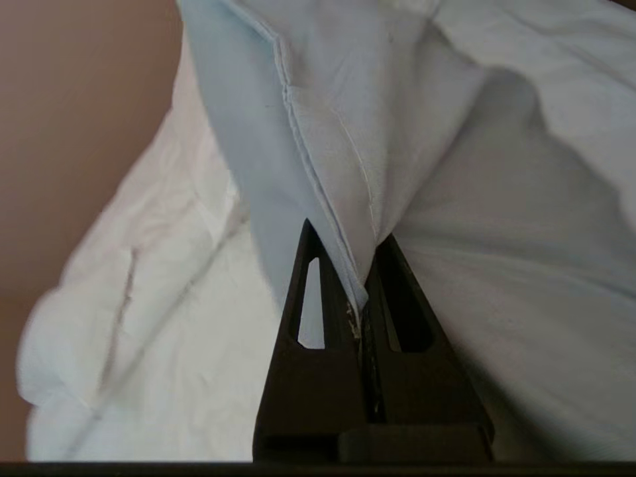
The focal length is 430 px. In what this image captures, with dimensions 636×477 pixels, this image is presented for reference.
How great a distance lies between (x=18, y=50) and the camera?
6.274 feet

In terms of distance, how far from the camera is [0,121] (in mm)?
2074

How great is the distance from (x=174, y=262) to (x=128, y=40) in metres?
1.42

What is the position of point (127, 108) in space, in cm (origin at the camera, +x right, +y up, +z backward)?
(-99.4, 67.9, -222.6)

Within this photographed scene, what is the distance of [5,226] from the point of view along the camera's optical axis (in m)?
2.42

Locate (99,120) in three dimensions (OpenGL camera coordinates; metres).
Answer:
(-1.140, 0.612, -2.218)

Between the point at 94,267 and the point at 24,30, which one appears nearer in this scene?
the point at 94,267

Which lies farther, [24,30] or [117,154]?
[117,154]

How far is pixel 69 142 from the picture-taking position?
2239 millimetres

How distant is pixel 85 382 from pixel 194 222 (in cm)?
55.1

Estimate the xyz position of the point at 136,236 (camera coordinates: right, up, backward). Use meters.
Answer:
(-0.585, 0.007, -1.372)

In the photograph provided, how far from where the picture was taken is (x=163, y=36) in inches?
81.38

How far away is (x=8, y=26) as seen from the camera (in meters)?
1.85

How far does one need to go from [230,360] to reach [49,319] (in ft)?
2.67

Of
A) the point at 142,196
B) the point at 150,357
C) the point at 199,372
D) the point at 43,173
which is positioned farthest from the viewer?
the point at 43,173

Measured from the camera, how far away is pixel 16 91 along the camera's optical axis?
79.24 inches

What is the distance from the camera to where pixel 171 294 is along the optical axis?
1212mm

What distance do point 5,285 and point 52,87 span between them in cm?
137.4

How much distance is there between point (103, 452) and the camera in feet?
4.06

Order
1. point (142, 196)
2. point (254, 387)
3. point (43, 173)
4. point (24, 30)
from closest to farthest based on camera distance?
point (254, 387), point (142, 196), point (24, 30), point (43, 173)

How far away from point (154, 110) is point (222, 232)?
1513 millimetres

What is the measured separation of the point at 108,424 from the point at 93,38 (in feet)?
5.57

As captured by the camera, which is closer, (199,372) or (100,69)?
(199,372)
